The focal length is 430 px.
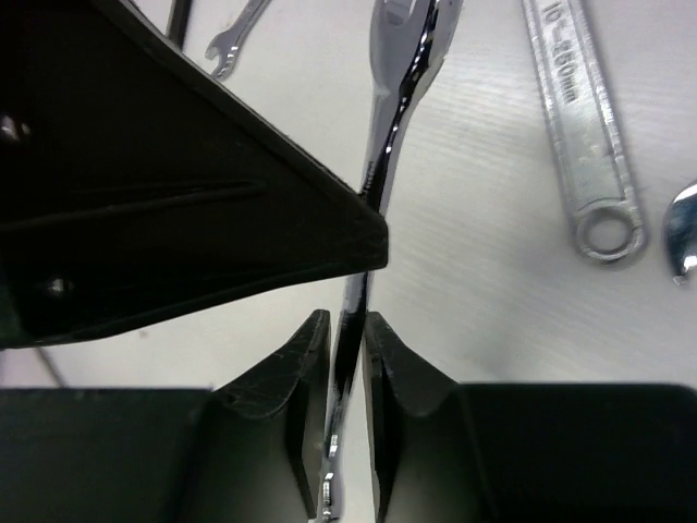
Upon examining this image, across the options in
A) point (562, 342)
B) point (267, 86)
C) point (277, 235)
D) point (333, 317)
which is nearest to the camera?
point (277, 235)

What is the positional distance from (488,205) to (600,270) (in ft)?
0.18

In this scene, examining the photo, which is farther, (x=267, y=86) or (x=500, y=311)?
(x=267, y=86)

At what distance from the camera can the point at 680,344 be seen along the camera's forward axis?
156mm

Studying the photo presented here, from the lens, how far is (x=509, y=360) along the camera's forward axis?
19.3 centimetres

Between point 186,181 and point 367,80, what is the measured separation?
0.626ft

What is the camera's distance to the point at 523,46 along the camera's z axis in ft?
0.64

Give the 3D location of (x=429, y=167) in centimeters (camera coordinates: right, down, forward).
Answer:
(4.4, -4.8, 22.3)

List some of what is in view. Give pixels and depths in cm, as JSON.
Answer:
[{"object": "edge-on wrench", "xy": [383, 143], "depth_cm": 11.0}]

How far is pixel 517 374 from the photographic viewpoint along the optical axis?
0.19 metres

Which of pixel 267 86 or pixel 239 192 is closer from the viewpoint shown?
pixel 239 192

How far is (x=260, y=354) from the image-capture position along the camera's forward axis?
0.29 metres

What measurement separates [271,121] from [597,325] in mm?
234

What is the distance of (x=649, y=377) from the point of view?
0.16 metres

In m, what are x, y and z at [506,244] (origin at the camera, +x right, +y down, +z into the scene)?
(0.074, -0.007, 0.196)

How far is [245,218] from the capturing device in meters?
0.10

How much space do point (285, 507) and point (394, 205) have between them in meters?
0.18

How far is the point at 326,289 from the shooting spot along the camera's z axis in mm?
261
